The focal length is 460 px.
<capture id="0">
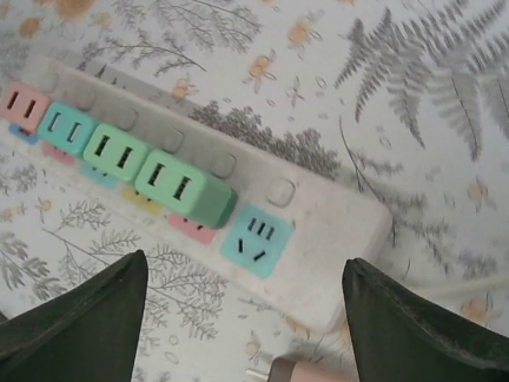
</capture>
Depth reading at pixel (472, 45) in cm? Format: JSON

{"estimate_cm": 28.0}

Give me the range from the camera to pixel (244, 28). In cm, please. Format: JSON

{"estimate_cm": 33.9}

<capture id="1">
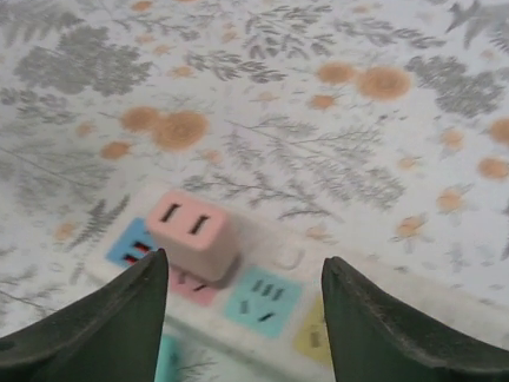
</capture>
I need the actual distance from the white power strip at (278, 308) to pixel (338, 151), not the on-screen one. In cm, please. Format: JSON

{"estimate_cm": 14.8}

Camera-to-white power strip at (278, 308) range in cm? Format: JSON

{"estimate_cm": 24.6}

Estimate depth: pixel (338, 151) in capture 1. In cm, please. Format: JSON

{"estimate_cm": 35.0}

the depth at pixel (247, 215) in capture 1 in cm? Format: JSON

{"estimate_cm": 28.7}

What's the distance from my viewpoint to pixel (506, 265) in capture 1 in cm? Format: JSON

{"estimate_cm": 27.6}

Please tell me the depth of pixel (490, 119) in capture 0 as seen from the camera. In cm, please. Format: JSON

{"estimate_cm": 26.6}

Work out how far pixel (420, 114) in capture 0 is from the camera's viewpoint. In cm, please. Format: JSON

{"estimate_cm": 28.1}

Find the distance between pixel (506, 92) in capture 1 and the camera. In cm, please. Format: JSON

{"estimate_cm": 36.5}

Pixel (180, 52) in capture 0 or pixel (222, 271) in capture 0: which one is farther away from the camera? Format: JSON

{"estimate": "pixel (180, 52) in capture 0"}

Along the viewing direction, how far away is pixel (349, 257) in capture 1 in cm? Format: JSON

{"estimate_cm": 26.0}

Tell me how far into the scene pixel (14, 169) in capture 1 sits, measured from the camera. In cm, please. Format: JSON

{"estimate_cm": 38.5}

